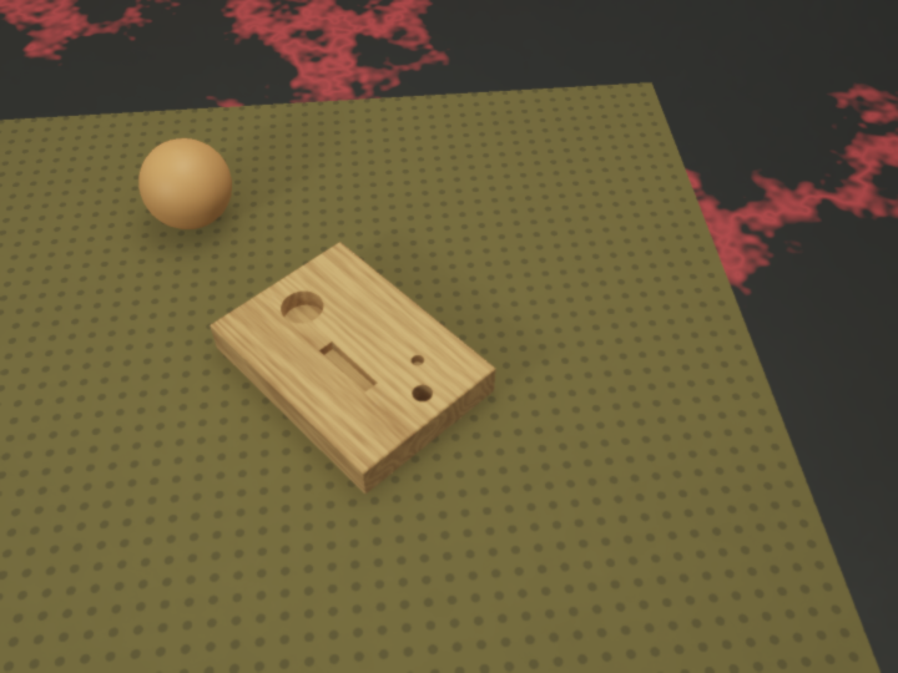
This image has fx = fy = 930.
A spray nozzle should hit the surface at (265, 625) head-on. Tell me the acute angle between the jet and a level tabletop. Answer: Roughly 90°.
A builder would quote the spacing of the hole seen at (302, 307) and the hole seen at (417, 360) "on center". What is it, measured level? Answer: Roughly 5.4 centimetres.
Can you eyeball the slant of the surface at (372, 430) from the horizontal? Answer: Roughly 0°.
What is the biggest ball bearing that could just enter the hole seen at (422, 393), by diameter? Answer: Roughly 0.8 centimetres.
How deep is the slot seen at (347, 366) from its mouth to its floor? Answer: Roughly 0.5 centimetres.
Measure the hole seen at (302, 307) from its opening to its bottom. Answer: Roughly 0.9 centimetres.
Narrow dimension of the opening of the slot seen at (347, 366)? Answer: Roughly 0.7 centimetres.
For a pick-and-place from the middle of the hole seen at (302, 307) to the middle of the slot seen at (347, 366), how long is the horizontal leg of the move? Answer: Roughly 3.6 centimetres.
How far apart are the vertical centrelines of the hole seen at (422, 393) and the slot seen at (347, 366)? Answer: Roughly 3.1 centimetres.
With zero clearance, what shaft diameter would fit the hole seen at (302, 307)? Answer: Roughly 1.7 centimetres.
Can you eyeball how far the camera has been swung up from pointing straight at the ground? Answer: Roughly 38°.
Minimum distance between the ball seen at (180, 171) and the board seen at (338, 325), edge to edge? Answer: Roughly 5.0 centimetres.
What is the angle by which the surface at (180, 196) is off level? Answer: Roughly 63°.
